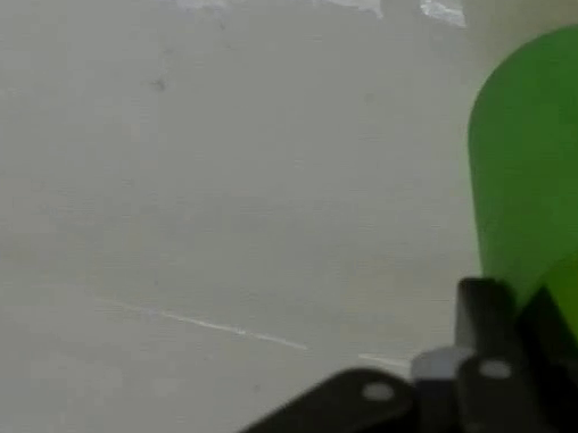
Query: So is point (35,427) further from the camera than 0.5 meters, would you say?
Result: No.
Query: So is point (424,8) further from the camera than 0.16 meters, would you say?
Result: Yes.
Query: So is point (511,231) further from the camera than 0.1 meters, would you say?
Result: Yes.
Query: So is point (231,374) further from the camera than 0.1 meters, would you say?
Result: Yes.
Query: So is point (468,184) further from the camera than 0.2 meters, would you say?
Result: Yes.
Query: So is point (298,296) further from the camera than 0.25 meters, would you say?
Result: Yes.
